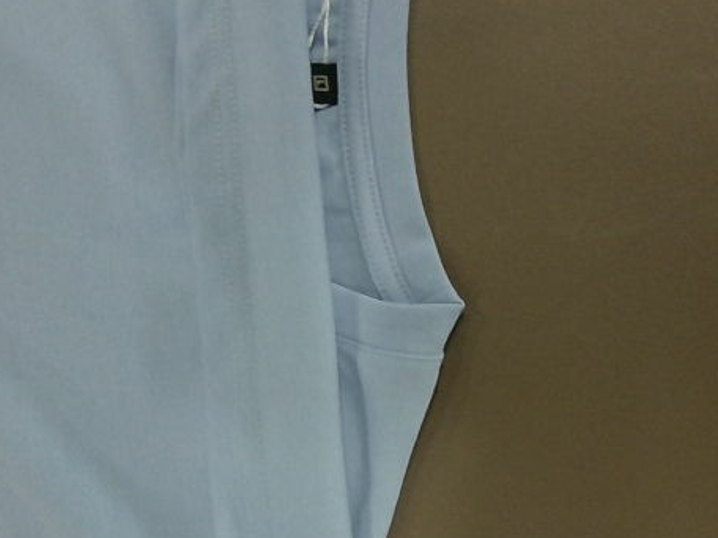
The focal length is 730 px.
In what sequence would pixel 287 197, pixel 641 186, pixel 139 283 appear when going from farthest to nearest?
pixel 139 283 > pixel 287 197 > pixel 641 186

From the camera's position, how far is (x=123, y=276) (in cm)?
28.0

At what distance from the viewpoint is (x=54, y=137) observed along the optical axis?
0.29 meters

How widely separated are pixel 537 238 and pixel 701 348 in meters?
0.06

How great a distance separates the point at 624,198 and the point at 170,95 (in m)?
0.17

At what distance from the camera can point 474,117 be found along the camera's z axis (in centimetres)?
24.8

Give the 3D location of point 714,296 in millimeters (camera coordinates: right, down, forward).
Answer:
(112, 9, 225)

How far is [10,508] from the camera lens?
28.9cm

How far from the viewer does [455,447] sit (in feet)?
0.80

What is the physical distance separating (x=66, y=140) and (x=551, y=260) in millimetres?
189

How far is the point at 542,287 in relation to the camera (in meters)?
0.24

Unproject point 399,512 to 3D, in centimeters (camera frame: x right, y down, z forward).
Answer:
(1.4, 8.4, 24.9)

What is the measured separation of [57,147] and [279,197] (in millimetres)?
99

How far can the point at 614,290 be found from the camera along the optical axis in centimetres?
23.3

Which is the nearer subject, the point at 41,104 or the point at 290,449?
the point at 290,449

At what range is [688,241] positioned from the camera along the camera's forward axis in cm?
22.8

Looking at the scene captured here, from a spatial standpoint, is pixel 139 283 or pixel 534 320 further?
pixel 139 283

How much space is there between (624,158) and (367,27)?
10.0 cm

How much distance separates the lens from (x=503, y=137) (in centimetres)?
24.5

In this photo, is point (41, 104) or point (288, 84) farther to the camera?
point (41, 104)

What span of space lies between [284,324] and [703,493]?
14.8 cm

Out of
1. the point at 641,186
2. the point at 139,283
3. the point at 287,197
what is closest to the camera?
the point at 641,186

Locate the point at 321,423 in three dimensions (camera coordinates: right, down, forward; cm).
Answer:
(-1.3, 5.3, 25.1)
